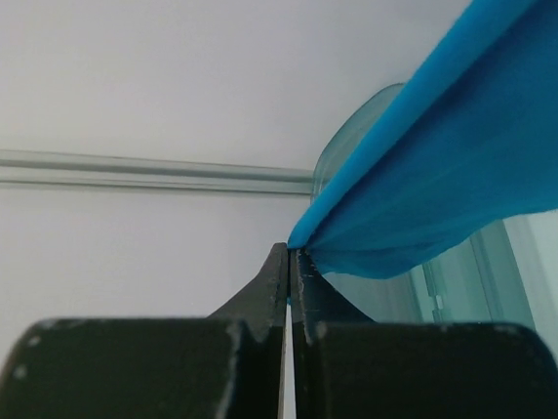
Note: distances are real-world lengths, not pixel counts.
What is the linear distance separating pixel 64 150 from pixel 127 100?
0.106 m

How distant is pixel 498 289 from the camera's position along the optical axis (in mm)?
329

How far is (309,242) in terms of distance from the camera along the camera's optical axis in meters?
0.138

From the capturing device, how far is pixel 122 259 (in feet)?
1.349

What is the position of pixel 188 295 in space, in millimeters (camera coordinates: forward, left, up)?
(423, 99, -93)

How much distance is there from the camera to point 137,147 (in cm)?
41.8

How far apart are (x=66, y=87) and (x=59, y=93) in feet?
0.034

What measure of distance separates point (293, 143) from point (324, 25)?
172 mm

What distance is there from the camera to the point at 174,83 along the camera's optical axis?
34.1 cm

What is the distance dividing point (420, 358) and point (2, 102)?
39.4 cm

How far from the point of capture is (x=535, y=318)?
0.980 ft

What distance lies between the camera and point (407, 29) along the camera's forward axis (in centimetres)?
33.0

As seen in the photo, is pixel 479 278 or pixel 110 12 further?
pixel 479 278

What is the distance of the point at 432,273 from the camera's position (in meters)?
0.396

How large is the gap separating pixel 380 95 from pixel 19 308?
405 millimetres

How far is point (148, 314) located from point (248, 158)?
21.3 cm

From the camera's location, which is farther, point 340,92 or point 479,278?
point 340,92

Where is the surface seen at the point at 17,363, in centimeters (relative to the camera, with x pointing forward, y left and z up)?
(3.2, 2.2, -1.3)

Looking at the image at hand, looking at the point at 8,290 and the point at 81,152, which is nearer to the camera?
the point at 8,290

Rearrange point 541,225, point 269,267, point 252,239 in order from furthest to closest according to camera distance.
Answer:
point 252,239
point 541,225
point 269,267

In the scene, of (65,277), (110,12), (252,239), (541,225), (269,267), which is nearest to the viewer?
(269,267)

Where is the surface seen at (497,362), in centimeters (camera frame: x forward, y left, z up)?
(3.0, -1.8, -1.3)

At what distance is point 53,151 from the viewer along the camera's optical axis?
398 millimetres
